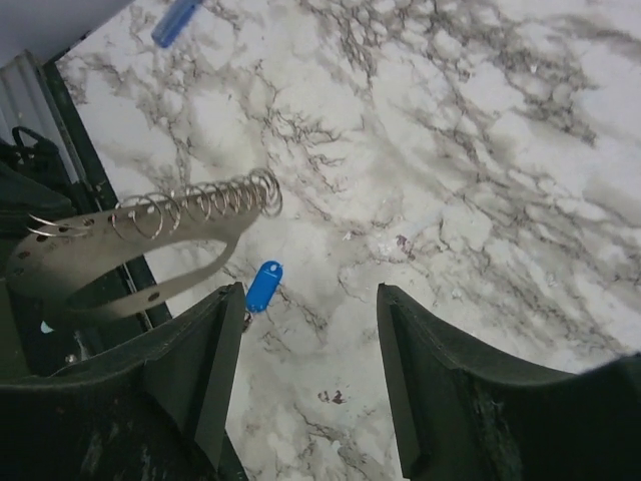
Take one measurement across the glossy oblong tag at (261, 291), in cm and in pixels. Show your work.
True size ≈ 4.9 cm
Edge pixels: (251, 312), (276, 262)
Apparent size = √((276 − 251)² + (312 − 262)²) = 56 px
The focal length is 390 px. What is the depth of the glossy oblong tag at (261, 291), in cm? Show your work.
Distance = focal length × true size / apparent size = 390 × 4.9 / 56 = 34.1 cm
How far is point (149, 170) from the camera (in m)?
0.432
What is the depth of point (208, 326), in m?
0.106
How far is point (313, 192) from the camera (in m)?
0.366
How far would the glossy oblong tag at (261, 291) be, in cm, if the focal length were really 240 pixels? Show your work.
Distance = focal length × true size / apparent size = 240 × 4.9 / 56 = 21.0 cm
